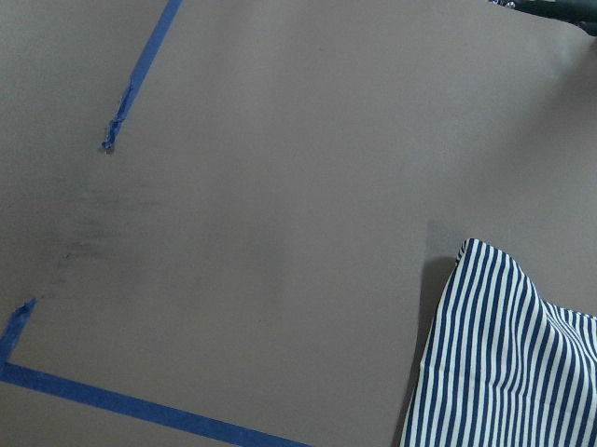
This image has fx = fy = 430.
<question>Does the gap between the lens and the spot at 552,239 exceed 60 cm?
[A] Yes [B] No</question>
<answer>B</answer>
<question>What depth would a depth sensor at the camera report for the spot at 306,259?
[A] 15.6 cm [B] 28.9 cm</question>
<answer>B</answer>
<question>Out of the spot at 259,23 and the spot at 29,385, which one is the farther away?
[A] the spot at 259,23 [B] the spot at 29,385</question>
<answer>A</answer>
